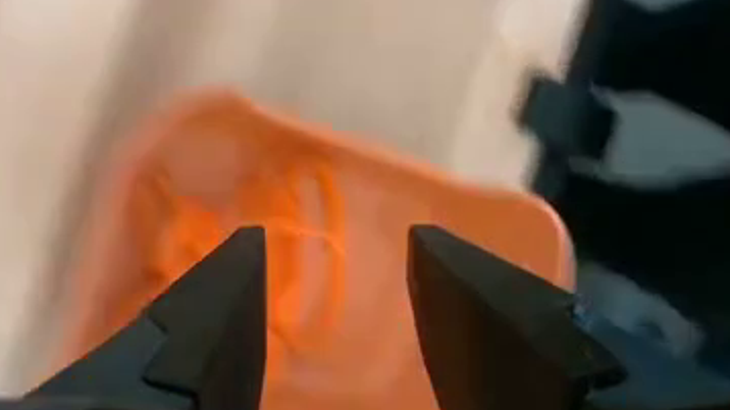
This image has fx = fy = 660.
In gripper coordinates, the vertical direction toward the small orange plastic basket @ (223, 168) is down.
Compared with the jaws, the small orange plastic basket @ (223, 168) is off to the left.
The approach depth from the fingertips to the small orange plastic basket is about 11.7 cm.
